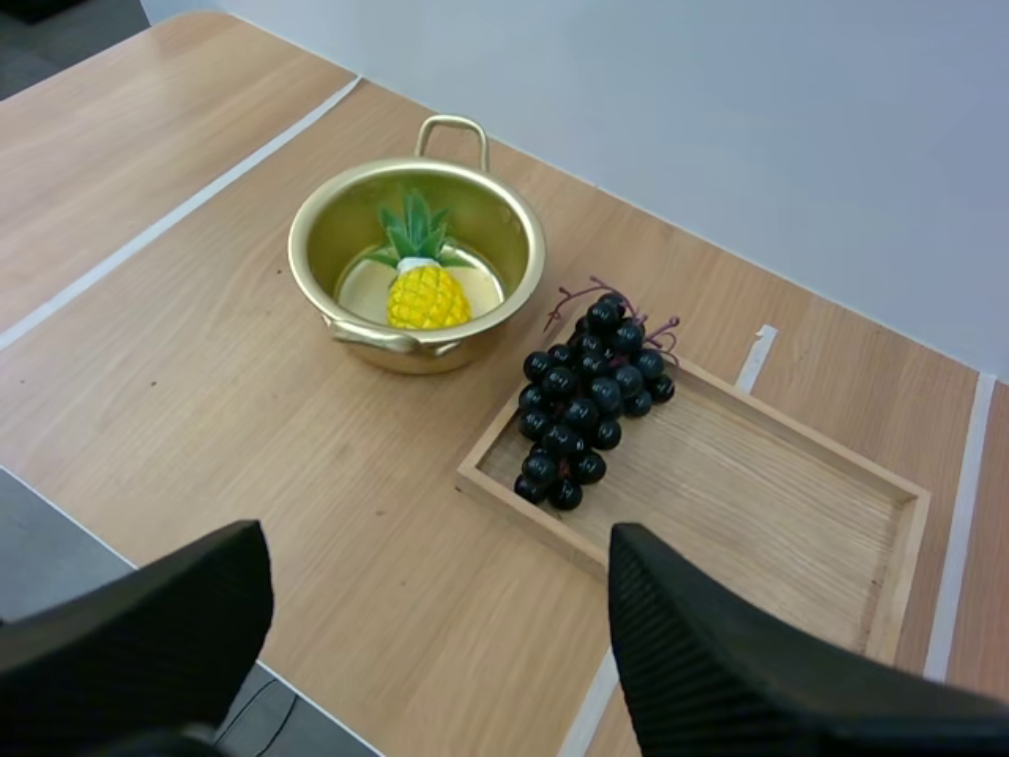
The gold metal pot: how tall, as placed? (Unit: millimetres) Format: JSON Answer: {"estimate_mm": 90}
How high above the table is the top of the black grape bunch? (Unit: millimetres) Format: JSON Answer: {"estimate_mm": 58}
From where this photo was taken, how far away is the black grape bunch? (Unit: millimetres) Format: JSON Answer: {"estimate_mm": 361}
